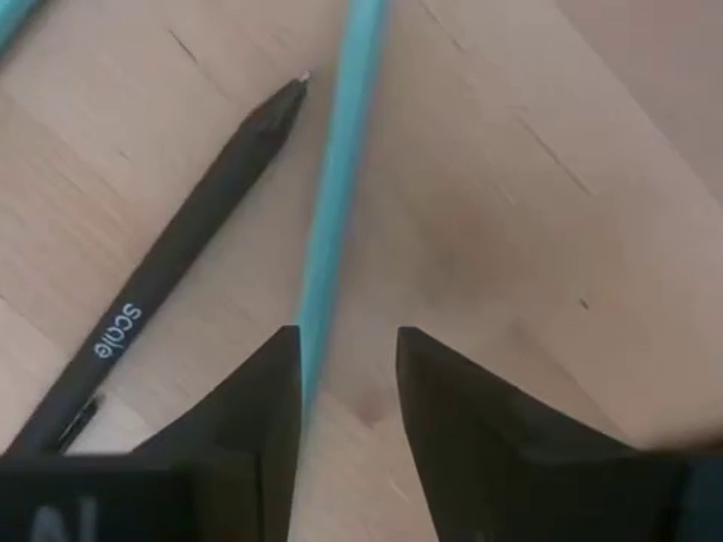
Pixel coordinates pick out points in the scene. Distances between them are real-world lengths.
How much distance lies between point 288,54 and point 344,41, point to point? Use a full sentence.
The vector from point 288,54 to point 344,41 has a length of 0.012m.

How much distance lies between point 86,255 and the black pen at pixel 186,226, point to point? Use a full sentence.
The vector from point 86,255 to the black pen at pixel 186,226 has a length of 0.032m.

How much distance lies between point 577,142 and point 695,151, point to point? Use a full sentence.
The vector from point 577,142 to point 695,151 has a length of 0.023m.

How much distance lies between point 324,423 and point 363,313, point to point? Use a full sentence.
The vector from point 324,423 to point 363,313 has a length of 0.034m.

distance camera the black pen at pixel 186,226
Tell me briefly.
The depth of the black pen at pixel 186,226 is 0.108m.

